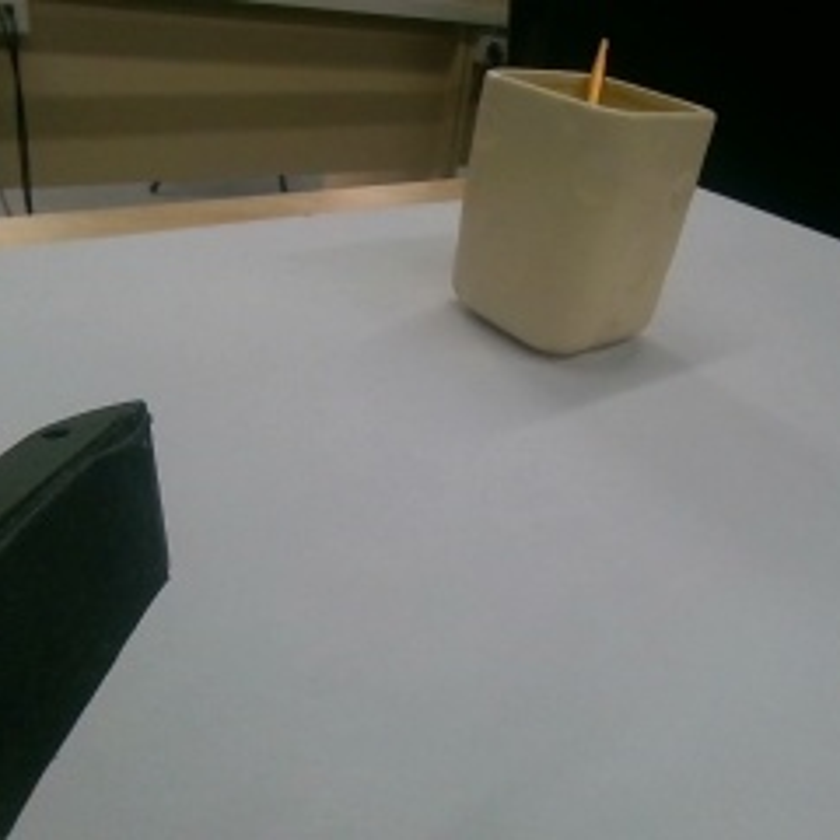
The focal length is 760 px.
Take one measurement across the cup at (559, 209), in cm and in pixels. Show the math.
Real size ≈ 9.9 cm
Edge pixels: (466, 183), (675, 242)
Size in pixels = √((675 − 466)² + (242 − 183)²) = 217 px
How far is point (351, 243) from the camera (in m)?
0.441
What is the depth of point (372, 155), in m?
1.844
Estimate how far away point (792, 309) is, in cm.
46.0
